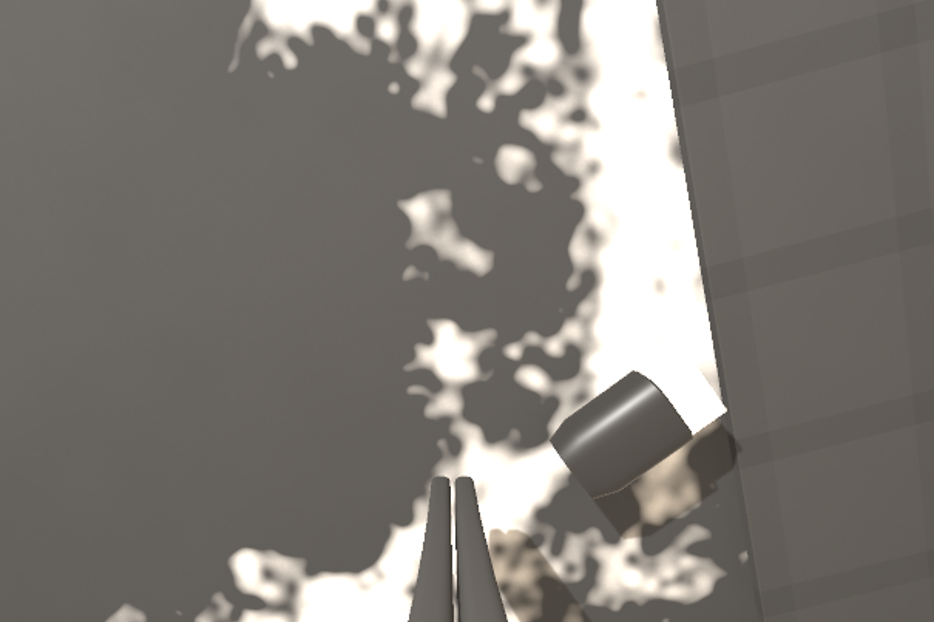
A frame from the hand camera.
**How far must the jaws travel forward to reach the level of the spot at <90, 14> in centimeters? Digits only.**
1.3

**Looking at the gripper, is the plug at <635, 425> off to its left or its right?**
right

**Align with the spot at <90, 14>: left or right?**
left

**distance left right from fingers to the spot at <433, 172> in centimeters?**
0.5 to the left

**The gripper tips — how far from the spot at <269, 142> in centimeters? Digits only.**
9.1

